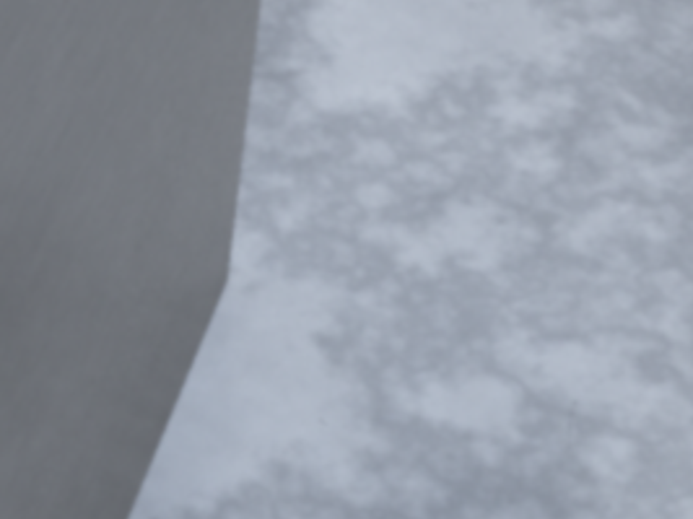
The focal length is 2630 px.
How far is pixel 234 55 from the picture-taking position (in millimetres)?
856

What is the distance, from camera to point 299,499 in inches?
34.78

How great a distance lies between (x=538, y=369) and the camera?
94.6cm

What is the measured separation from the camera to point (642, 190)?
3.383 ft

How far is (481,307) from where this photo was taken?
96.8cm
